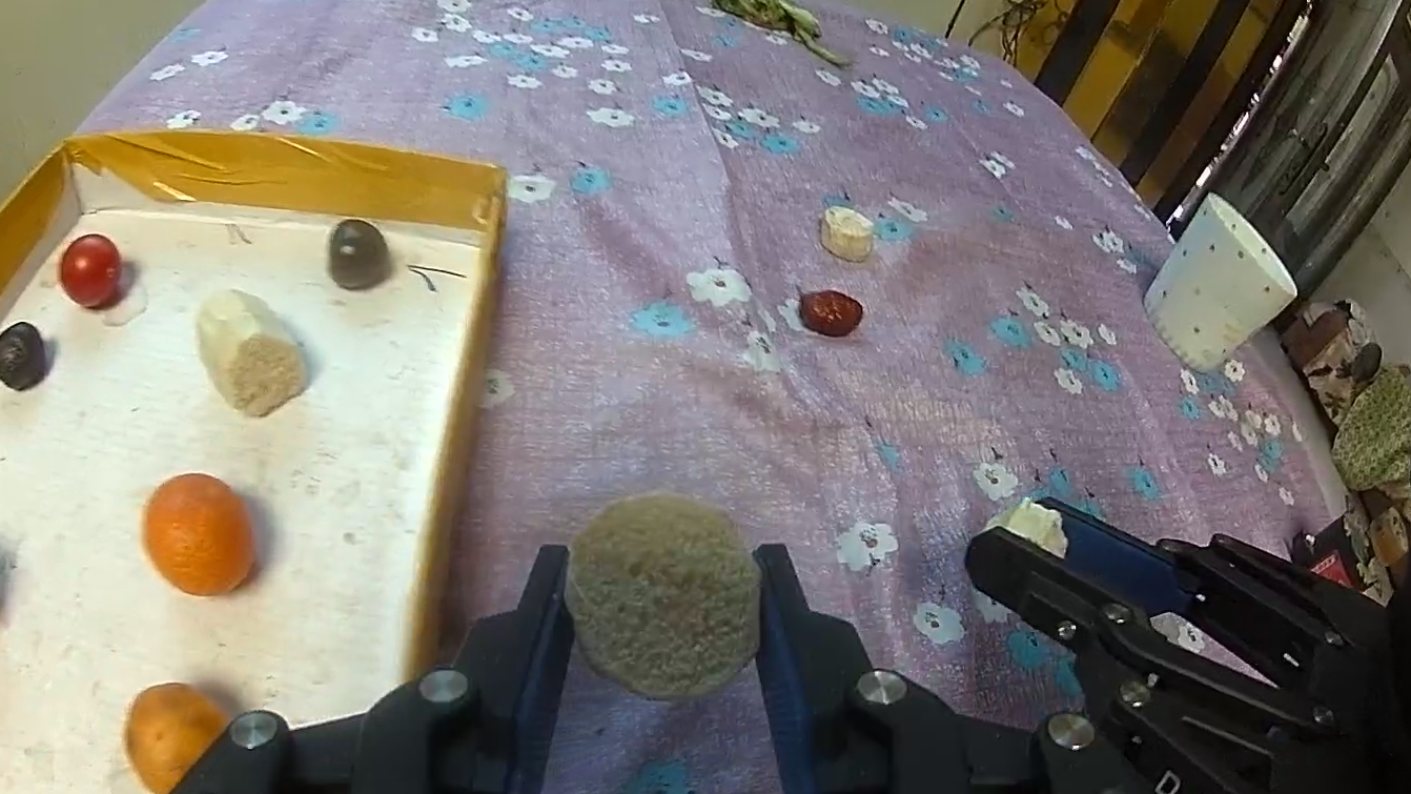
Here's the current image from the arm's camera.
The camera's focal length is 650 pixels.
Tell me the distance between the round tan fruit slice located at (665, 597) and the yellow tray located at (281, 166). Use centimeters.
23.6
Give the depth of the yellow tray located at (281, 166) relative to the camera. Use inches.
8.7
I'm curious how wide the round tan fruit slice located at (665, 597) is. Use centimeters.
3.1
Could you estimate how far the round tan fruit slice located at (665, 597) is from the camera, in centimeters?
9.8
